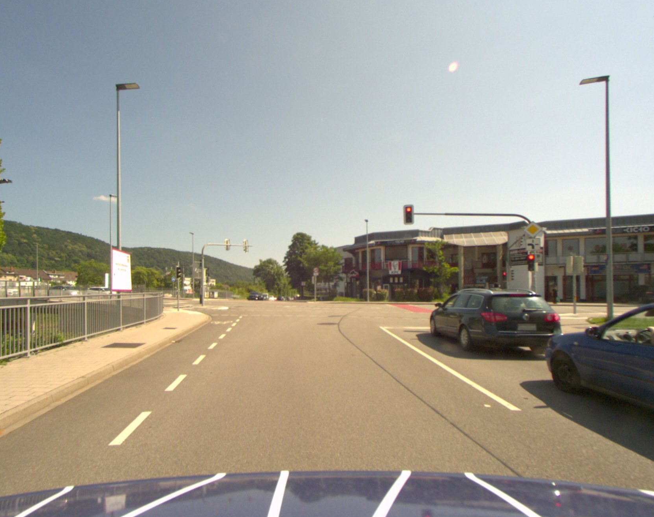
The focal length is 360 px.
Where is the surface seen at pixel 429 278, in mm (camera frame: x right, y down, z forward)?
(12523, 2621, 46828)

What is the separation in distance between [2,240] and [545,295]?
45023mm

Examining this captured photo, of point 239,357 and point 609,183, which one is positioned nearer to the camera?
point 239,357

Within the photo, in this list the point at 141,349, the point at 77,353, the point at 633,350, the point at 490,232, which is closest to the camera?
the point at 633,350

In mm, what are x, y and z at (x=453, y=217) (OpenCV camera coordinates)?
(6425, -2033, 19928)

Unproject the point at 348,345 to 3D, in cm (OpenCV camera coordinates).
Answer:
(56, 249, 1018)

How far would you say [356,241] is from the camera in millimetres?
51350

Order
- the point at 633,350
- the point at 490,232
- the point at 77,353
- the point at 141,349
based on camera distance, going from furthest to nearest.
the point at 490,232 → the point at 141,349 → the point at 77,353 → the point at 633,350

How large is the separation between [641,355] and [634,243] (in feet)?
172

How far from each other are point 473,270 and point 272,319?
35.5 metres

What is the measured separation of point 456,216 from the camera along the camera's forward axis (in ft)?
65.6

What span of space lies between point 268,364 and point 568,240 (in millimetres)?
48421

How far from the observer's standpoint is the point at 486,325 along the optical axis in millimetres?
8068

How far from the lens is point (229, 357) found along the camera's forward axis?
27.9 ft

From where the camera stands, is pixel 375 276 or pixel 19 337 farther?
pixel 375 276

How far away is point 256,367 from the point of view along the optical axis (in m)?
7.37

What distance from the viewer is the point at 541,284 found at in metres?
40.5

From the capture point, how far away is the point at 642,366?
421 cm

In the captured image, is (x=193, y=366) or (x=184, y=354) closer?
(x=193, y=366)

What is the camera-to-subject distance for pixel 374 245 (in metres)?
46.3

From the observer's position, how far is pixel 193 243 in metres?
49.3

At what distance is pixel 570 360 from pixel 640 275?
149ft

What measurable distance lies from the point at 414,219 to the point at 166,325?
45.3 feet
